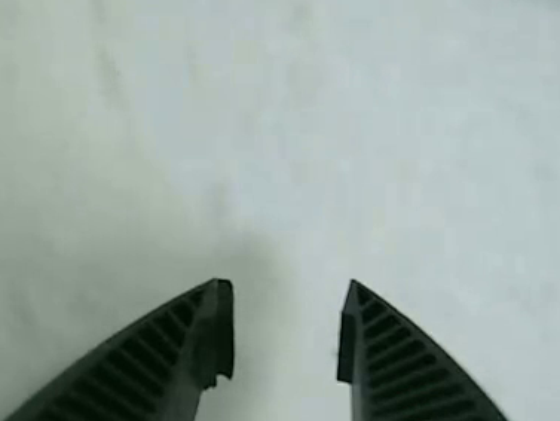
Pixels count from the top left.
How far does the camera sit from point <109, 127>? [centimeters] Digits only.
=> 15.1
Find the distance between point <171, 350> and the camera. [centimeters] Digits only.
=> 11.0
Estimate how far from the lens point <36, 268> is. [centimeters] Digits only.
=> 14.4
Let me know the depth of point <443, 253>. [centimeters] Digits only.
=> 15.4
Tell me the distance from the camera to point <542, 391>. [centimeters] Digits only.
=> 15.0
From where this photo was taken, how far away is point <9, 290>? [centimeters] Digits only.
=> 14.2
For the log: distance between point <109, 127> and point <36, 268>? [centimeters] Digits only.
=> 3.5
